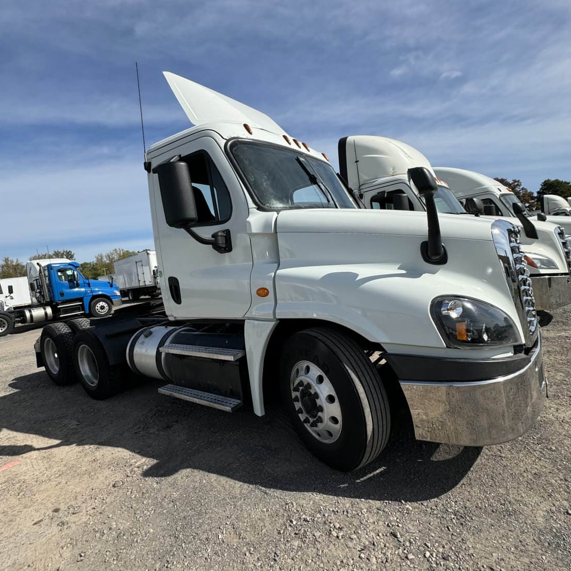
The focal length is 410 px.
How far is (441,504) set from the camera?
94.2 inches

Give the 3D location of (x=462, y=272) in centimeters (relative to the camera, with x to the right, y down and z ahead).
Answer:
(108, -8, 249)

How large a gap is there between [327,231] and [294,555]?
1952 millimetres

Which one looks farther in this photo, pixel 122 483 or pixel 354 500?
pixel 122 483

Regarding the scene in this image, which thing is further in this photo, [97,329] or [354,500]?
[97,329]

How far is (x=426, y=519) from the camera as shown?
2.28 m

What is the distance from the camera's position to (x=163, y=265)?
3972 mm

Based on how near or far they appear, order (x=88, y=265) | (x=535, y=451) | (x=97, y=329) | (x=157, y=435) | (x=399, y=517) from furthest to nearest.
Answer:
(x=88, y=265) → (x=97, y=329) → (x=157, y=435) → (x=535, y=451) → (x=399, y=517)

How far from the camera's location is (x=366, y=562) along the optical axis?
203 centimetres

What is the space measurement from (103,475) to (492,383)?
9.39 feet

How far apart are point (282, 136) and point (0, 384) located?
6182 millimetres

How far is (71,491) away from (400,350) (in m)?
2.57

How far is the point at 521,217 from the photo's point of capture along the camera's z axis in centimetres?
690

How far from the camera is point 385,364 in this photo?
3223mm

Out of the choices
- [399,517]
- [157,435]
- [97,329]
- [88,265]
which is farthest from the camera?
[88,265]

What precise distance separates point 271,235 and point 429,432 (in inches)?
67.5

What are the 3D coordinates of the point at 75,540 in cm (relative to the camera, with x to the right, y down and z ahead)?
(-126, 153, 245)

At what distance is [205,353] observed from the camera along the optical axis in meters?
3.49

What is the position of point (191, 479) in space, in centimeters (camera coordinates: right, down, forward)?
(-67, 139, 293)

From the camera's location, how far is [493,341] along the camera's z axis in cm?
225

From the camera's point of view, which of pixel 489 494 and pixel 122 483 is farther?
pixel 122 483

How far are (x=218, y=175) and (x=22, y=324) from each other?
20.0m

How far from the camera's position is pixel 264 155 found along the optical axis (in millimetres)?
3496
